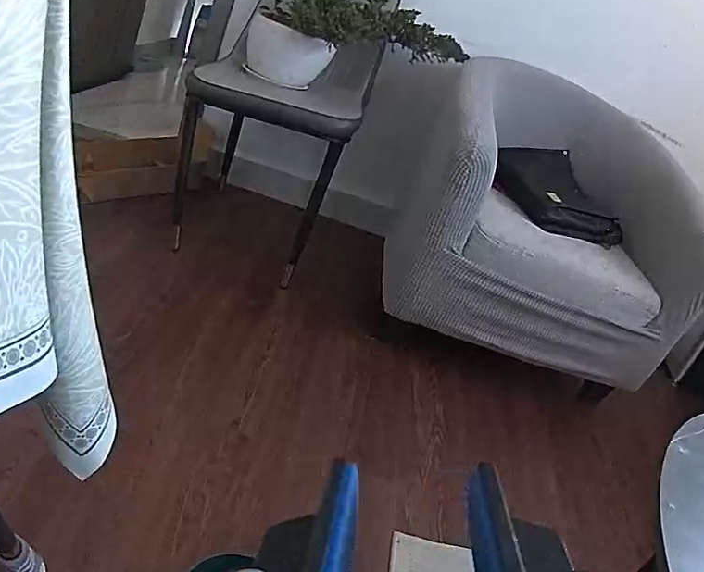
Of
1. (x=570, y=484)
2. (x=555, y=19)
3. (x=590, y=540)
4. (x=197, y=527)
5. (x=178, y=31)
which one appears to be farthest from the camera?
(x=178, y=31)

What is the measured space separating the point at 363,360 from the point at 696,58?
1315mm

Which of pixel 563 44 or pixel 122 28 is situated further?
pixel 122 28

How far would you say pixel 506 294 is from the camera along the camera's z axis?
1127 millimetres

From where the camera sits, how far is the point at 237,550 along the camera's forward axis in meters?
0.752

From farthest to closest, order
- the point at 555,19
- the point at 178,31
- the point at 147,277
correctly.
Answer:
1. the point at 178,31
2. the point at 555,19
3. the point at 147,277

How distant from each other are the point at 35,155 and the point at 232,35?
1.446 metres

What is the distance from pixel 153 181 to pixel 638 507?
1498 mm

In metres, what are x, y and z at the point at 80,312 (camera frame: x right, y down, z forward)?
(-0.203, 0.016, 0.389)

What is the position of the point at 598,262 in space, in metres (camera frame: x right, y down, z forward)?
(0.541, -0.059, 1.174)

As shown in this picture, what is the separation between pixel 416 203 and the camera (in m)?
1.183

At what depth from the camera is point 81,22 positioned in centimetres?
195.9

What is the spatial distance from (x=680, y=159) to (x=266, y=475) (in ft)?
4.944

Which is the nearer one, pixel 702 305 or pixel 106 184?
pixel 702 305

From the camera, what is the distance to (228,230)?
1523 mm

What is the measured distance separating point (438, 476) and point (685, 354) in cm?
109.3

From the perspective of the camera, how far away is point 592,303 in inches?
43.99

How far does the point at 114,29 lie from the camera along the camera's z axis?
2.206 meters

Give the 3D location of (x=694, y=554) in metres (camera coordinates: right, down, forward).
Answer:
(0.216, 0.170, 0.286)

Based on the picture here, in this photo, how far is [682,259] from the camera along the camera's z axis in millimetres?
1123

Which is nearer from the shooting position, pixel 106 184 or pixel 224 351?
pixel 224 351

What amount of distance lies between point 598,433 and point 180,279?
1060mm

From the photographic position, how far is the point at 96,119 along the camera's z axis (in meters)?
1.930
